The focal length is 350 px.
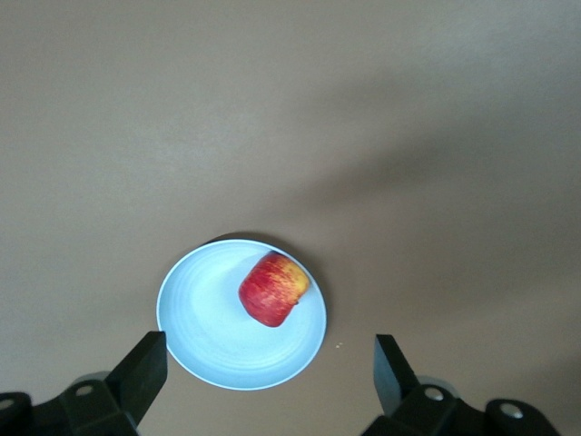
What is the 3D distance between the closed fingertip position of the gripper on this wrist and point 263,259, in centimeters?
21.3

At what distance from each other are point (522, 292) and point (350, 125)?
0.288m

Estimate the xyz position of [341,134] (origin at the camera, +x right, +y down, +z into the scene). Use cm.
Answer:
(5.1, -9.2, 37.4)

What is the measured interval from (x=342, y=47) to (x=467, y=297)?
0.319 metres

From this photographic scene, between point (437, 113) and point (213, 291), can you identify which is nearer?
point (437, 113)

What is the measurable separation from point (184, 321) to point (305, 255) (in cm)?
16.8

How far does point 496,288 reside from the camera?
16.45 inches

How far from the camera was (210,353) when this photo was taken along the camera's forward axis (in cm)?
43.9

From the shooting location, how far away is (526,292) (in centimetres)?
41.9

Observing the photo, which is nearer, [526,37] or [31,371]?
[526,37]

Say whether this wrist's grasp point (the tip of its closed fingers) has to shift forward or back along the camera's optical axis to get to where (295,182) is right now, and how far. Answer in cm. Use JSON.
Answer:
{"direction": "forward", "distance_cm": 22.4}

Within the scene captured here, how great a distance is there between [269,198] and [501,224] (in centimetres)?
26.5

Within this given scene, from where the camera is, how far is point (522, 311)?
0.425m

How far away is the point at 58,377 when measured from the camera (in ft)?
1.521

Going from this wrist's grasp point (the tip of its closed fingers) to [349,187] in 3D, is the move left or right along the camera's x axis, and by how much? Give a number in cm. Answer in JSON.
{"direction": "right", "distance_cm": 7.2}

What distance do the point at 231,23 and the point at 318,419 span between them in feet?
1.613

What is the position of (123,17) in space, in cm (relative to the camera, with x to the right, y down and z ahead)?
(-16.9, -20.4, 34.8)

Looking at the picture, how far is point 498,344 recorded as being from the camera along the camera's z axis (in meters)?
0.438

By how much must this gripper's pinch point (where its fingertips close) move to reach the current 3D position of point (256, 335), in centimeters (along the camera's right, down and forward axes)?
(-3.5, 7.9, 27.1)

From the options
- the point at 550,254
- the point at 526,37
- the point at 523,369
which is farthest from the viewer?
the point at 523,369

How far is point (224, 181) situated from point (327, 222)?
123mm

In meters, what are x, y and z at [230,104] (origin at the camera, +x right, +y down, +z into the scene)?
(-0.066, -0.123, 0.368)

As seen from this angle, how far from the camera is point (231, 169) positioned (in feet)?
1.267

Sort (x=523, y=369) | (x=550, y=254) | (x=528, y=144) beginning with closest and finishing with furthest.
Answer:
(x=528, y=144) < (x=550, y=254) < (x=523, y=369)

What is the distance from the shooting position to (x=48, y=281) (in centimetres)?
42.6

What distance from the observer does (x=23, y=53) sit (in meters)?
0.359

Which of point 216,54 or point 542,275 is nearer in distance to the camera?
point 216,54
